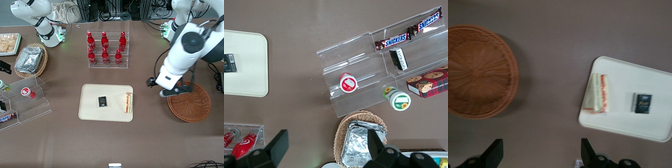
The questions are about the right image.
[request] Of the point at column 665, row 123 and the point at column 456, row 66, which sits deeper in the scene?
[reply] The point at column 665, row 123
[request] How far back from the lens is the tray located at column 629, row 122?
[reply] About 0.519m
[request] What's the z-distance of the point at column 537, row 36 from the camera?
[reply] About 0.463m
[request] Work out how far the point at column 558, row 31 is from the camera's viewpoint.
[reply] About 0.463m
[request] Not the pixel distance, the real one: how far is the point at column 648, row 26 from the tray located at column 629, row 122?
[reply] About 0.356m
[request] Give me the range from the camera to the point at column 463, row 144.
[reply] About 0.509m
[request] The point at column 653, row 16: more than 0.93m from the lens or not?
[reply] No
